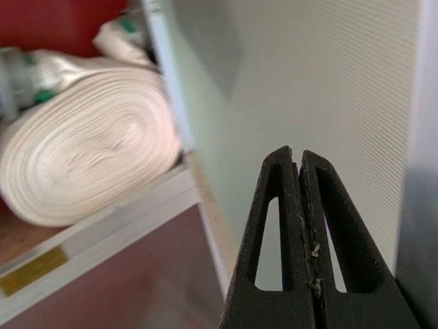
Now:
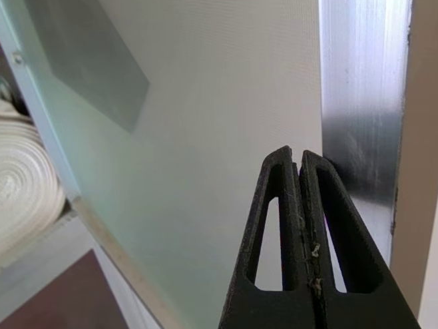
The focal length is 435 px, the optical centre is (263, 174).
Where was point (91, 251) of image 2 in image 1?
[196, 205]
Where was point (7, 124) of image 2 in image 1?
[137, 71]
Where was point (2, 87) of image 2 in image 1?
[138, 35]
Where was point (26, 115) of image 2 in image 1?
[155, 64]
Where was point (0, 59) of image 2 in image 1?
[138, 7]
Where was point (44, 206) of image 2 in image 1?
[159, 155]
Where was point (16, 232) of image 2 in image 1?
[133, 175]
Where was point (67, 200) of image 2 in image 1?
[182, 152]
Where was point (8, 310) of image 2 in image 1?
[119, 247]
